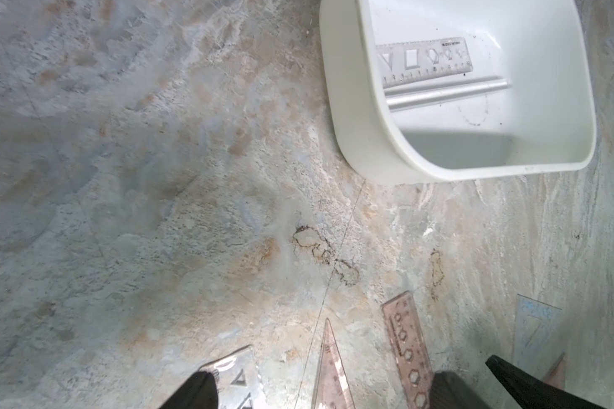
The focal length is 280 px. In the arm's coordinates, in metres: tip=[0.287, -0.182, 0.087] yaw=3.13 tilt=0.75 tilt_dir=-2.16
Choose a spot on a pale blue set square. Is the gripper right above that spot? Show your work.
Pale blue set square: at (533, 308)
Going straight down, the gripper lands at: (262, 336)
Gap right in the picture ≈ 0.282 m
Gap up in the picture ≈ -0.005 m, after correcting for the viewing angle (in raw pixels, the point is above the landing spot)
Picture right, in the arm's axes = (cos(yaw), sin(yaw)) = (cos(3.13), sin(3.13)) = (-1.000, 0.012)
Picture up, in the arm's axes = (-sin(yaw), cos(yaw)) = (-0.012, -1.000)
Move = gap right · picture right + gap up · picture up = 0.282 · (-1.000, 0.012) + (-0.005) · (-0.012, -1.000) = (-0.282, 0.008) m
Goal = tip + move = (0.287, -0.182) + (-0.282, 0.008) = (0.005, -0.174) m
Length of the move = √((-0.282)² + 0.008²) = 0.282 m
Lined up (within 0.02 m)? 0.282 ≥ 0.02, so no
